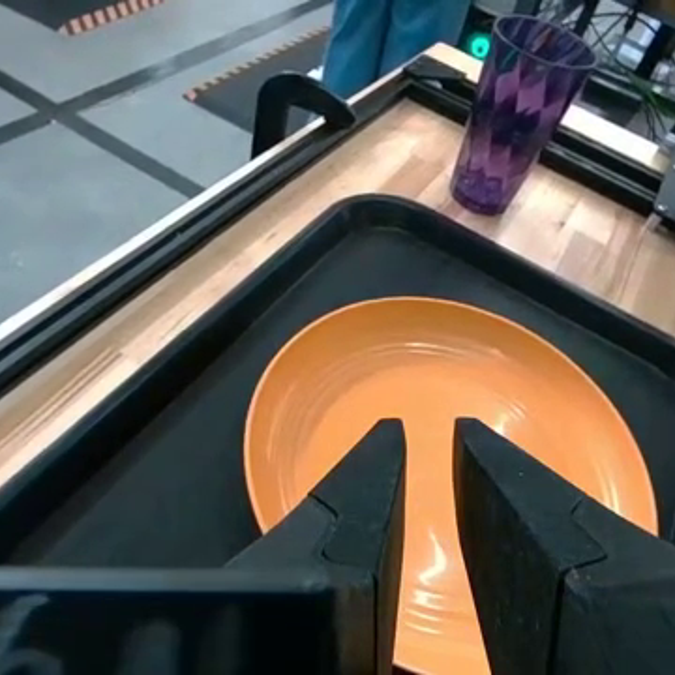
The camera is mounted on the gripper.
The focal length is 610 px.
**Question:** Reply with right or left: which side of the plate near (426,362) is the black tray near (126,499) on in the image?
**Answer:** left

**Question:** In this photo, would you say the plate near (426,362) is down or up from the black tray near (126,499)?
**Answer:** up

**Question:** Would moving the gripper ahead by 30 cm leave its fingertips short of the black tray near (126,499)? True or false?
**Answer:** false

